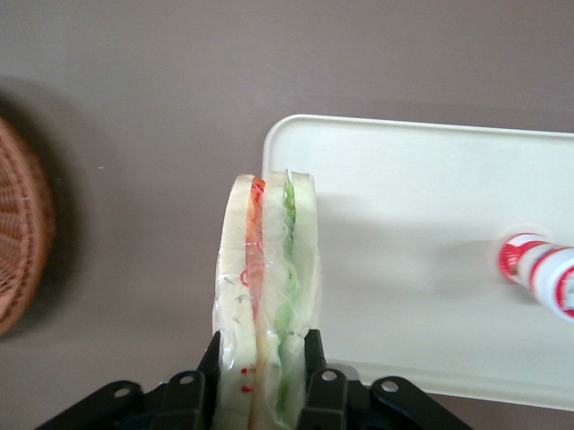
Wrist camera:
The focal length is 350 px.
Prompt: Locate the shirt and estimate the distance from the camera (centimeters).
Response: I can't tell, because I don't see any shirt.

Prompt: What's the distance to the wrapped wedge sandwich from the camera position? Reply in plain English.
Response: From where the picture was taken, the wrapped wedge sandwich is about 14.5 cm away.

